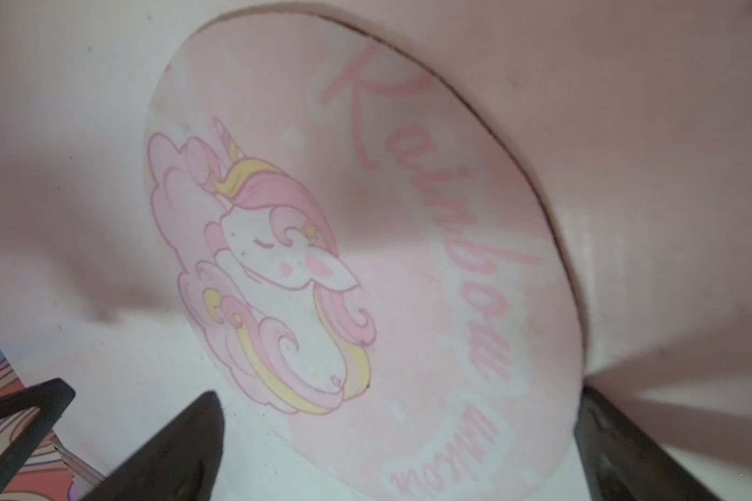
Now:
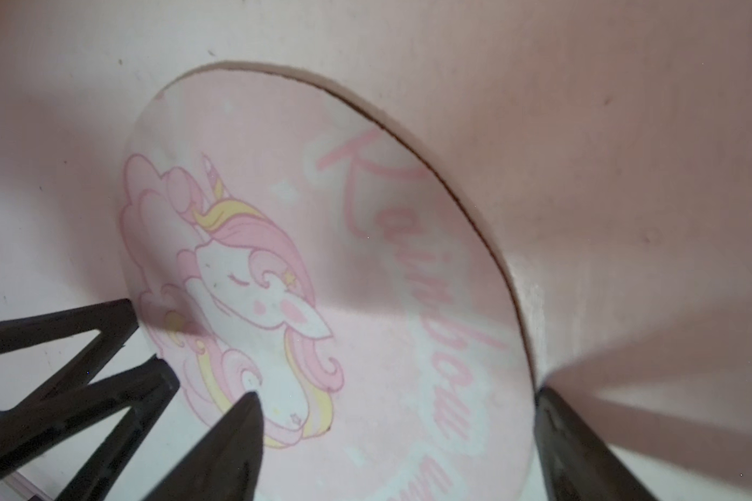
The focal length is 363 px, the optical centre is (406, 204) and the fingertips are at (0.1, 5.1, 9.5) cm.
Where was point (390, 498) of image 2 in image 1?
[437, 453]
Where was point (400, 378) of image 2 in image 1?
[431, 319]
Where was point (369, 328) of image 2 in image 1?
[394, 268]
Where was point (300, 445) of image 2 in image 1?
[343, 407]
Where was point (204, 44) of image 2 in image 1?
[180, 7]
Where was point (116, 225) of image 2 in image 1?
[149, 211]
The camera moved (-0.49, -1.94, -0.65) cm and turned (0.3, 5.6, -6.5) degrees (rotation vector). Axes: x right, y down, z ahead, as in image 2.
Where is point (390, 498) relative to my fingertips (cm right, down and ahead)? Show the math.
Match in image 1: (437, 453)
Lens distortion: small
Corrected for the turn = (437, 453) rotated by (-0.3, -5.6, 6.5) degrees = (373, 456)
Disparity in y = 456 - 498 = -42 px
Pixels from centre = 456 - 204 = 252 px
Depth = (focal length * move down - pixels from centre * move ahead) / disparity = (363 * (-1.94) - 252 * (-0.65)) / (-42) = (-704.22 - (-163.8)) / (-42) = -540.42 / (-42) = 12.9 cm
Right of the camera ~ -0.6 cm
Down from the camera ~ 9.8 cm
From the fingertips = (right, down, depth) - fingertips = (-0.6, 9.8, 12.9) - (0.1, 5.1, 9.5) = (-0.7, 4.7, 3.4) cm
Between the fingers? no
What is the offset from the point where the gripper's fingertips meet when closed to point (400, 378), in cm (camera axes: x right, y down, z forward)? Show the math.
Match in image 1: (431, 319)
Lens distortion: small
Corrected for the turn = (431, 319) rotated by (-0.3, -5.6, 6.5) degrees = (382, 321)
Disparity in y = 321 - 378 = -57 px
Pixels from centre = 321 - 204 = 117 px
Depth = (focal length * move down - pixels from centre * move ahead) / disparity = (363 * (-1.94) - 117 * (-0.65)) / (-57) = (-704.22 - (-76.05)) / (-57) = -628.17 / (-57) = 11.0 cm
Right of the camera ~ -0.2 cm
Down from the camera ~ 4.9 cm
From the fingertips = (right, down, depth) - fingertips = (-0.2, 4.9, 11.0) - (0.1, 5.1, 9.5) = (-0.3, -0.2, 1.5) cm
Between the fingers? maybe
